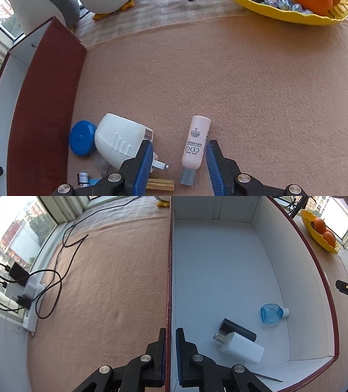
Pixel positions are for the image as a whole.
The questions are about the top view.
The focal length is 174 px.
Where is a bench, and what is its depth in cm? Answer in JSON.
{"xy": [248, 84], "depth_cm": 20.1}
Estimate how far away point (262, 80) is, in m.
0.198
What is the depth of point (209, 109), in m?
0.199
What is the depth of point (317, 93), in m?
0.174
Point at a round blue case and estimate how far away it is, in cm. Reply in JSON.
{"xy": [82, 138], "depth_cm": 20.5}
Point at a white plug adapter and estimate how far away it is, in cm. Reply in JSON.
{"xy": [122, 141], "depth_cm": 15.0}
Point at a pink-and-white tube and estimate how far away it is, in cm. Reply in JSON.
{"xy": [195, 143], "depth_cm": 16.8}
